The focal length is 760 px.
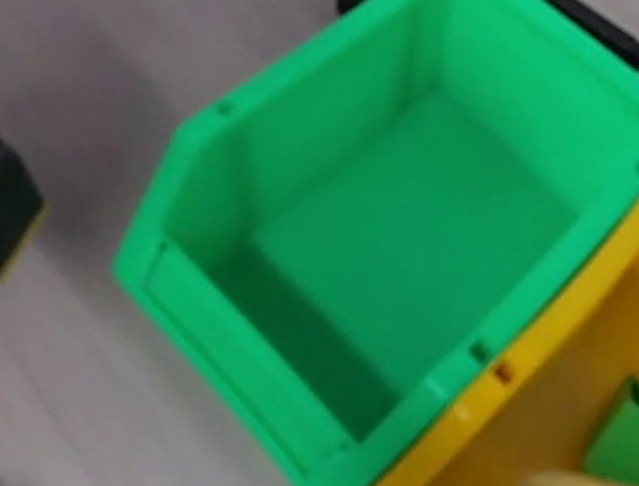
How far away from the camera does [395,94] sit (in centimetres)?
31.3

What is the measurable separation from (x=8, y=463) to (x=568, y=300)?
0.680ft

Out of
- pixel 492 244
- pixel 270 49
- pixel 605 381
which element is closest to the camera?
pixel 605 381

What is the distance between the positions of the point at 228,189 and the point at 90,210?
78mm

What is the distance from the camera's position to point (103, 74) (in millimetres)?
344

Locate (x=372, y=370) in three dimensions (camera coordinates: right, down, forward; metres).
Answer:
(0.021, 0.048, 0.281)

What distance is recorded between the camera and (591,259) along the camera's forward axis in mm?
222

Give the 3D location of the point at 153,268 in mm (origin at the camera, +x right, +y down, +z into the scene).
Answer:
(-57, 9, 256)

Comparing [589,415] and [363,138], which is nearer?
[589,415]

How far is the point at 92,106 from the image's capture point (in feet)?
1.101

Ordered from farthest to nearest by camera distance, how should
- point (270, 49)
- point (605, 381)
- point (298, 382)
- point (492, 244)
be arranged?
point (270, 49), point (492, 244), point (605, 381), point (298, 382)

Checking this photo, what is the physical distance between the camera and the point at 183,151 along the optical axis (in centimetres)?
23.8

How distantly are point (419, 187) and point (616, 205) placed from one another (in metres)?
0.107

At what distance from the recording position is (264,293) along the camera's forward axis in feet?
0.965

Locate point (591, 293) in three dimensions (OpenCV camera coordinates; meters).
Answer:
(0.082, 0.016, 0.213)

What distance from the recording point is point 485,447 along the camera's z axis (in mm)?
266

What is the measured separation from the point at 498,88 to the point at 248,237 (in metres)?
0.123

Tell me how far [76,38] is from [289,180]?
147mm

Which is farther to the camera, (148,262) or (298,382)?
(148,262)

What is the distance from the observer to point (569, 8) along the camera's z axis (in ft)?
1.083

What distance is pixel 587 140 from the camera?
282mm

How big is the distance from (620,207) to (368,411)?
0.381 feet

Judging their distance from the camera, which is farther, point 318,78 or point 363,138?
point 363,138
